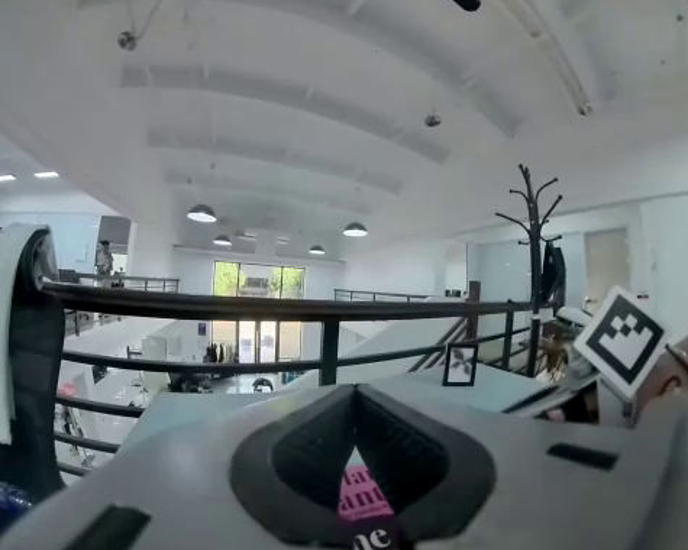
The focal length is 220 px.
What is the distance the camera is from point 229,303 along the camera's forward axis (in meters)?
0.647

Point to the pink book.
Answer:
(365,524)

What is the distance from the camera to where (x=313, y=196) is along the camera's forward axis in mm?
5678

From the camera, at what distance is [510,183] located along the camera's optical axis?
2.781 m

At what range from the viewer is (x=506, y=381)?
0.644 m

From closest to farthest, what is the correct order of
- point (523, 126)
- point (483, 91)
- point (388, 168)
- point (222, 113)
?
point (483, 91) < point (523, 126) < point (222, 113) < point (388, 168)

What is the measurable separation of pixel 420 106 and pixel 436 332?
347.9 centimetres

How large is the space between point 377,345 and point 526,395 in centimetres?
214.8

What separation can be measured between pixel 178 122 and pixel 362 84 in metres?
3.280

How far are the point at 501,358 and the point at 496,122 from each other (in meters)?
3.317

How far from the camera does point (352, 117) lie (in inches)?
123.80

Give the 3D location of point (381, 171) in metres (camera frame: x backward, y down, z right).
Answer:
(-4.670, -2.386, 0.855)

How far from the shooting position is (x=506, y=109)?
2314mm

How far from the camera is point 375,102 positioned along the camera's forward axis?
9.225ft

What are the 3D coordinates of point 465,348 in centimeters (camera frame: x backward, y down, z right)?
(-66.3, 25.2, 41.4)

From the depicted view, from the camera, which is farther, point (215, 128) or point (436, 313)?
point (215, 128)

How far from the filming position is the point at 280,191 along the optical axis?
5.290 meters

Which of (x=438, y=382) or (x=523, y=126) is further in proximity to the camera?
(x=523, y=126)
